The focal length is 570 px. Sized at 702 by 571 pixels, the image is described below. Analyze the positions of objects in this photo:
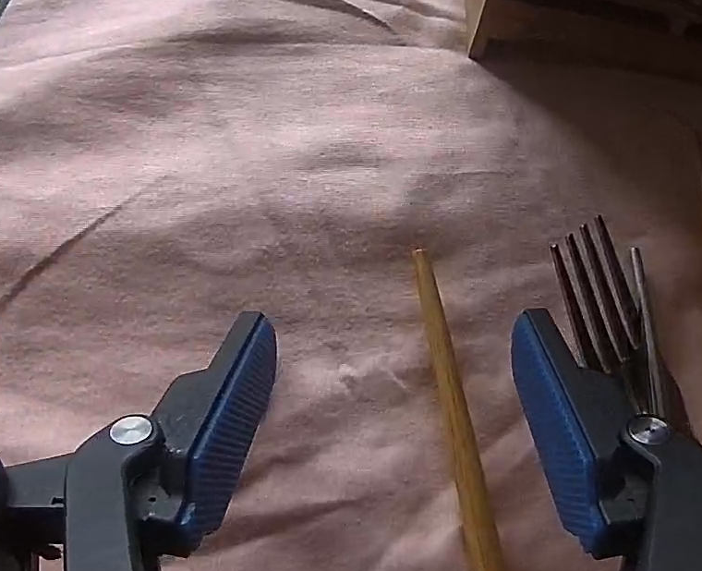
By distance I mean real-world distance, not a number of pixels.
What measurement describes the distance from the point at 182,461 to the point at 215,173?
0.087 m

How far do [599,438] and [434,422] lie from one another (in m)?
0.055

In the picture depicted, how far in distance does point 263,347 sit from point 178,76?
0.091 metres

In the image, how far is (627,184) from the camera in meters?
0.161

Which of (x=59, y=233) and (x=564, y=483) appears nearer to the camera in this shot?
(x=564, y=483)

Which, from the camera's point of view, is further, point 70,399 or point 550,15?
point 550,15

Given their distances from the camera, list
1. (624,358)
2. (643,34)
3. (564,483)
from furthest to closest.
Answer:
(643,34), (624,358), (564,483)

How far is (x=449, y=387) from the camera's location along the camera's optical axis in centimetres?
13.2

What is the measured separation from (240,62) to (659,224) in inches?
5.47

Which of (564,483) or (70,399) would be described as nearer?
(564,483)

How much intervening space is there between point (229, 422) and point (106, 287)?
58 millimetres

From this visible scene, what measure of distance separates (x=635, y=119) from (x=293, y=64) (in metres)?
0.117

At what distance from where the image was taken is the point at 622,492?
0.074 m

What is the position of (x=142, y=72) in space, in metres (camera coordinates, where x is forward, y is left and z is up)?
(0.156, 0.064, 0.062)

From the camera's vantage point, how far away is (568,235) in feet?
0.500

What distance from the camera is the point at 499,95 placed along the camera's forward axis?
170 millimetres

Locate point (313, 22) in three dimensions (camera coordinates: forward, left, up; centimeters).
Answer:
(17.1, 1.3, 8.5)

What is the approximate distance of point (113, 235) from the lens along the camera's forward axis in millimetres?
136

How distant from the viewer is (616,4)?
151mm

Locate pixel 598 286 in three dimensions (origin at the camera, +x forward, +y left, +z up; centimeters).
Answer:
(14.6, -6.7, -0.2)

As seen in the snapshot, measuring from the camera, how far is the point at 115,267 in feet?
0.440

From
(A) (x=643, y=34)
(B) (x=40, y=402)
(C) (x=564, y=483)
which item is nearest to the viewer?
(C) (x=564, y=483)

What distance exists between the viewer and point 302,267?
0.141 m
